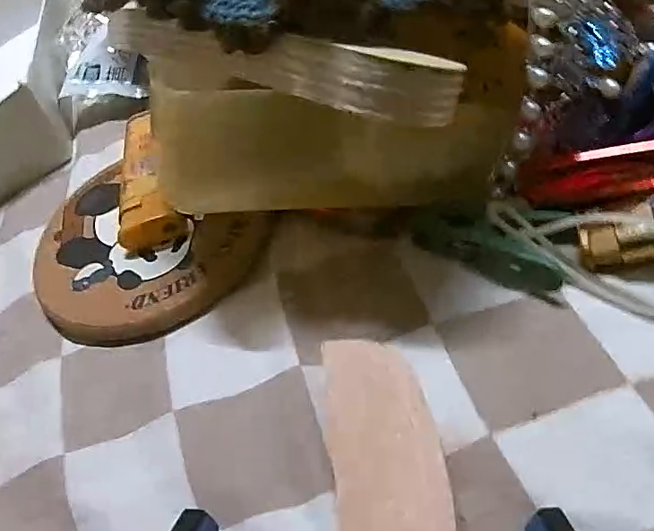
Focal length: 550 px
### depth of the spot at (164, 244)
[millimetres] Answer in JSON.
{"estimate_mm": 189}

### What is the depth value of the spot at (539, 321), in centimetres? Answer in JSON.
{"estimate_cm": 14.2}

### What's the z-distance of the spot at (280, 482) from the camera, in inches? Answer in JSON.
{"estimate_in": 5.1}

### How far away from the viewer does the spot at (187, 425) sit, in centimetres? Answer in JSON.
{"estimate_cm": 14.7}

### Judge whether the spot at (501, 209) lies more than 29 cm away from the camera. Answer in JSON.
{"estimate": false}

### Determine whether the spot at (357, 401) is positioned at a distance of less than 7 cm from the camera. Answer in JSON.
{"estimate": false}

